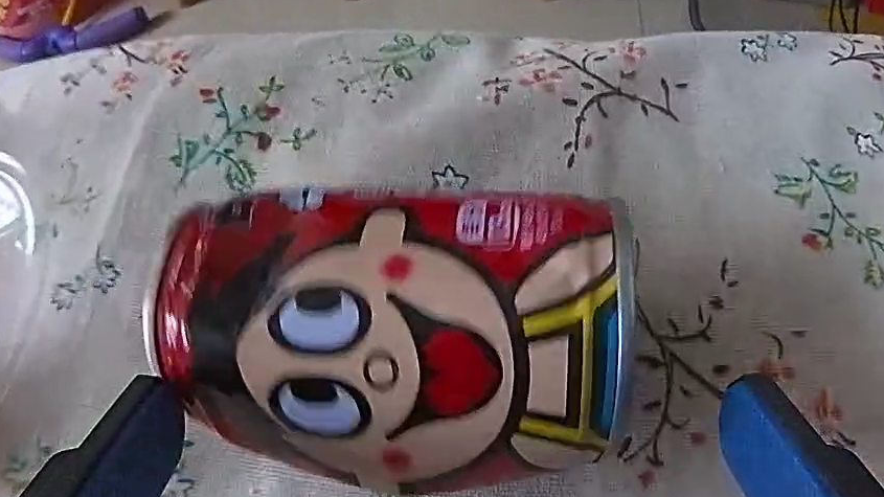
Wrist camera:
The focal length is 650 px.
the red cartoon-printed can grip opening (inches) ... 2
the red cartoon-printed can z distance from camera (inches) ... 4
